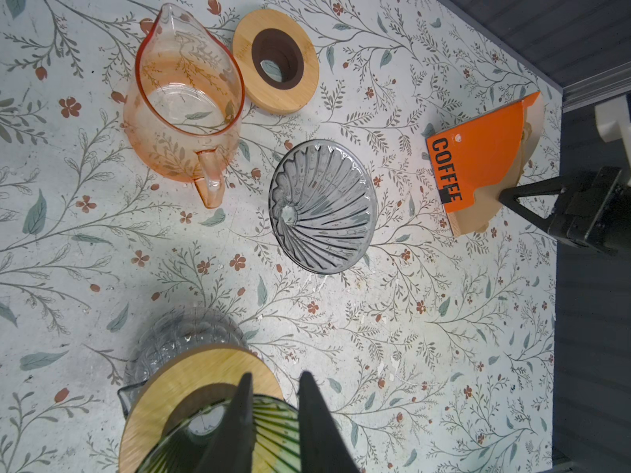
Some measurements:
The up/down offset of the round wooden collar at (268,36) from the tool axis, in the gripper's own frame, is 0.14 metres up.
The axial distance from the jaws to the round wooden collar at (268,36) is 0.28 metres.
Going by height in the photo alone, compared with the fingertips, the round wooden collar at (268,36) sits higher.
